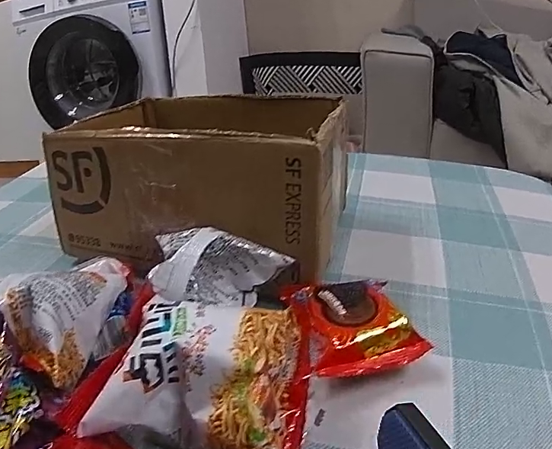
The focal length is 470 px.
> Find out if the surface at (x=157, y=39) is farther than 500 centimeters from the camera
nope
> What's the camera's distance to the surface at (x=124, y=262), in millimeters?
354 millimeters
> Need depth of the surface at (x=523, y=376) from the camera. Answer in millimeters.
260 millimeters
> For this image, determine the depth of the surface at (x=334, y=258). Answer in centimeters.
38.9 centimeters
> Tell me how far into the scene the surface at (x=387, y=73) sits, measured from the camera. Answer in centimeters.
148.8 centimeters
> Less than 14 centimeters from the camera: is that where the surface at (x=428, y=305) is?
nope
